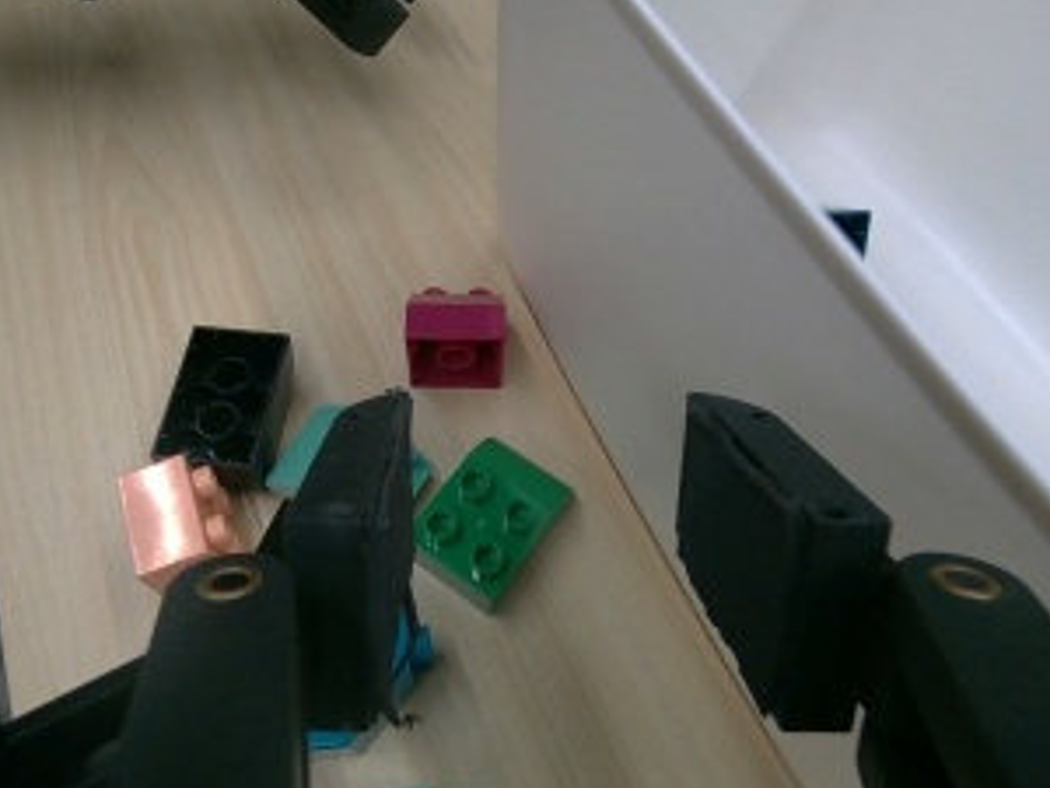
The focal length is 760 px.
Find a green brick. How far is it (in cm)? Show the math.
Pixel: (491, 516)
Edge pixels: (441, 580), (530, 459)
Span in the image = √((530 - 441)² + (580 - 459)²) = 150 px
True span ≈ 4.6 cm
Distance = focal length · true span / span in the image = 760 · 4.6 / 150 = 23.3 cm
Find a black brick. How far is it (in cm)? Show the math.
Pixel: (222, 394)
Edge pixels: (175, 380), (284, 417)
Span in the image = √((284 - 175)² + (417 - 380)²) = 115 px
True span ≈ 3.6 cm
Distance = focal length · true span / span in the image = 760 · 3.6 / 115 = 23.8 cm
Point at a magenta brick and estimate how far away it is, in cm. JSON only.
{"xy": [453, 337], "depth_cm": 23.6}
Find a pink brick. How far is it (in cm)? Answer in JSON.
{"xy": [169, 520], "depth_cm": 20.5}
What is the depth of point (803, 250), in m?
0.112
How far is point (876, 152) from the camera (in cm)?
30.1
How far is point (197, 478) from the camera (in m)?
0.216
